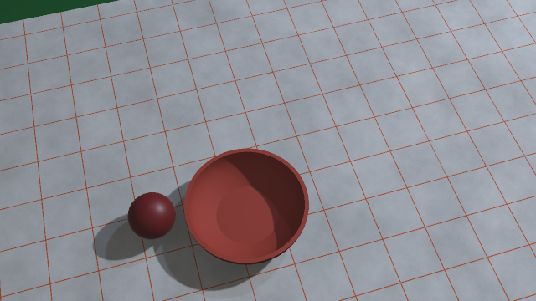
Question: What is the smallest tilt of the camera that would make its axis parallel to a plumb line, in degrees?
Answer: 30°.

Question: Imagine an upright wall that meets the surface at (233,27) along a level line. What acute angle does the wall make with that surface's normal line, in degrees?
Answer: 0°.

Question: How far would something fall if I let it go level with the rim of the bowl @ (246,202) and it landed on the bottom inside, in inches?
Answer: 1.2 in.

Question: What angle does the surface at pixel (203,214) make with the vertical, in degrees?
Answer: 54°.

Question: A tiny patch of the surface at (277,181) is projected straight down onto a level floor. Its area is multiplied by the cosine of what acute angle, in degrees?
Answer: 37°.

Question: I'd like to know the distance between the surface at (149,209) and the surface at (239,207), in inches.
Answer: 3.9 in.

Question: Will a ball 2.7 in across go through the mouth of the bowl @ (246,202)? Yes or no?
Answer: Yes.

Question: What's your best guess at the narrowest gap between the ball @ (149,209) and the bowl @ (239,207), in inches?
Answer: 0.4 in.

